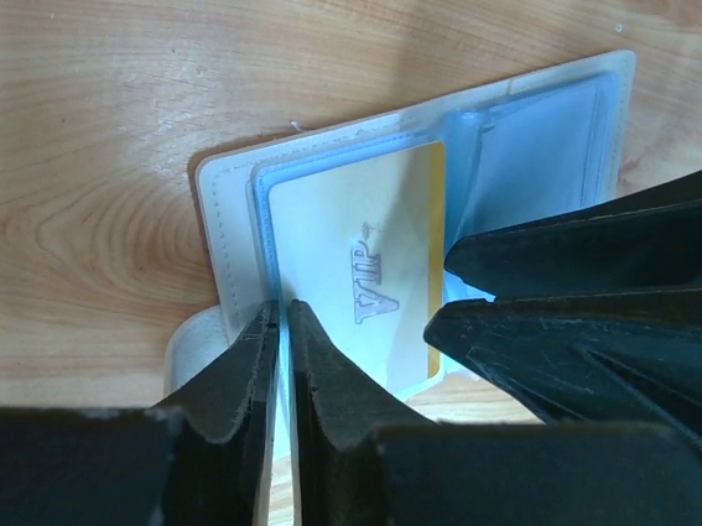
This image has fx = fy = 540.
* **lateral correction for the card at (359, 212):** right
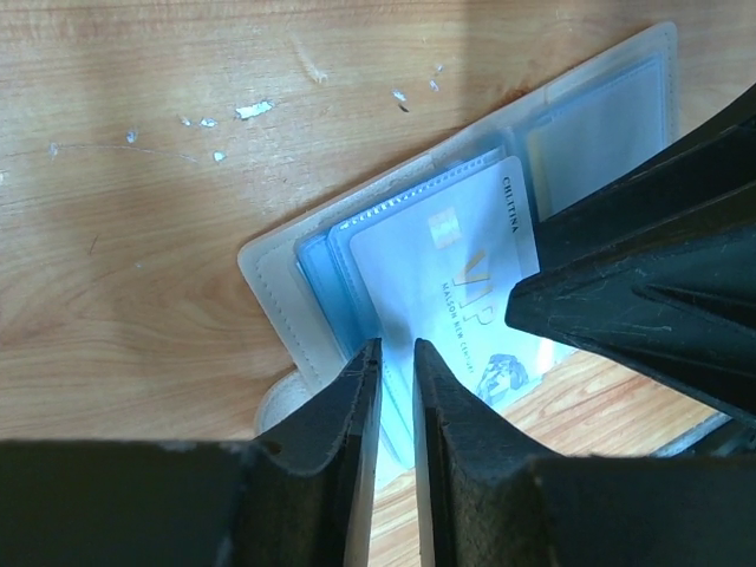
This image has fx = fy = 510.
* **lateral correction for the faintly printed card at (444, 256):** right
